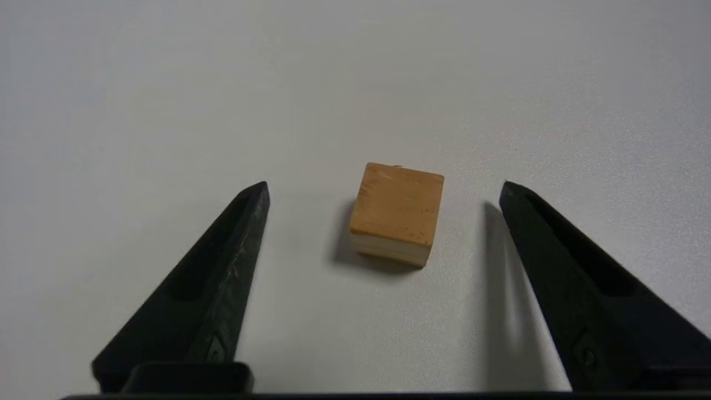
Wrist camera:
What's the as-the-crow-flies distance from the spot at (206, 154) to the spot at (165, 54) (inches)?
2.6 in
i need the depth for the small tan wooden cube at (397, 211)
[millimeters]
113 mm
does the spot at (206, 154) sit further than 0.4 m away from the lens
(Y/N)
N
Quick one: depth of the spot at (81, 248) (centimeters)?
13.7 cm
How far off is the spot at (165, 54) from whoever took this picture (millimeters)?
178 mm
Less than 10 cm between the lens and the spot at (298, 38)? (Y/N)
N
